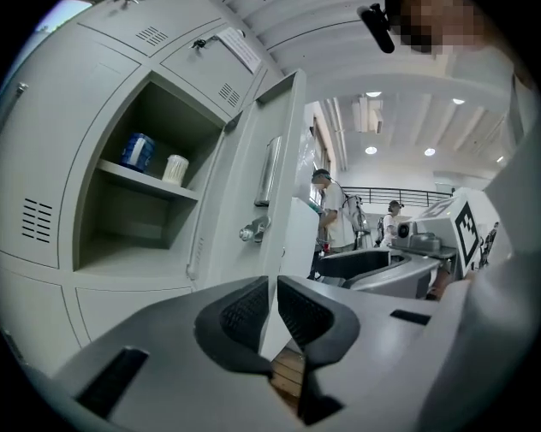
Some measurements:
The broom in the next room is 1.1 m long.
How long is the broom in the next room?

The broom in the next room is 1.1 m long.

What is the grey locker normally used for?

Storing belongings

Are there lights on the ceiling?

Yes, there are several lights on the ceiling.

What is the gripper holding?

Nothing

How far is the white cup located at <175, 169> located from the spot at <161, 137>? Use centimetres.

~29 cm

